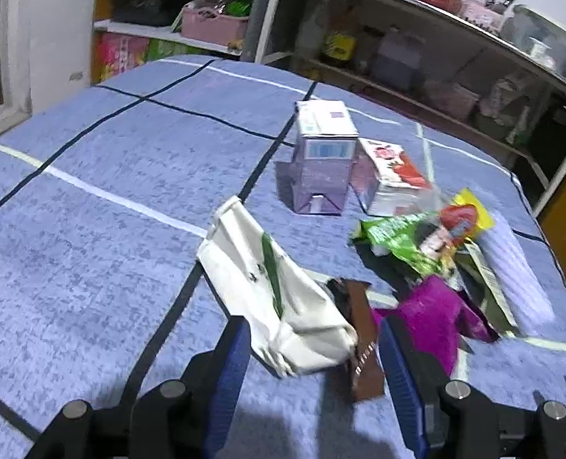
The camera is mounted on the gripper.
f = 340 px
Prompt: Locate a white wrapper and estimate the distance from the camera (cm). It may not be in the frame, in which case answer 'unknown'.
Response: 278,298, 15.6 centimetres

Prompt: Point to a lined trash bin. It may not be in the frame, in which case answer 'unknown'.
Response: unknown

